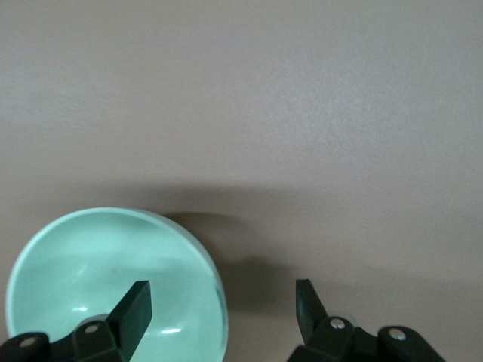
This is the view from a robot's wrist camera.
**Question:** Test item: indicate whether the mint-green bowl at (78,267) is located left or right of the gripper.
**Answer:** left

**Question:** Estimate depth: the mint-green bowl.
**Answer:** 21.0 cm

